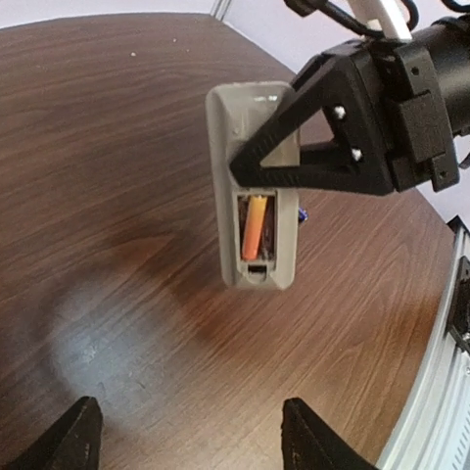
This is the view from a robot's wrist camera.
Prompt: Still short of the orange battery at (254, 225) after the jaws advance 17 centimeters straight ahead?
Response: no

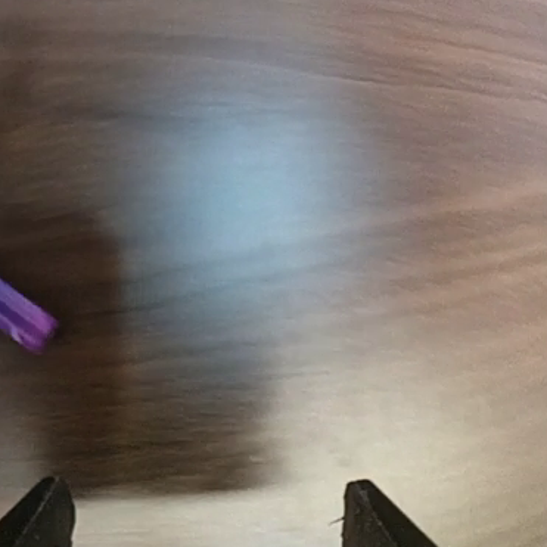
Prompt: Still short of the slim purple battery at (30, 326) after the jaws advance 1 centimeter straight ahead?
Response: yes

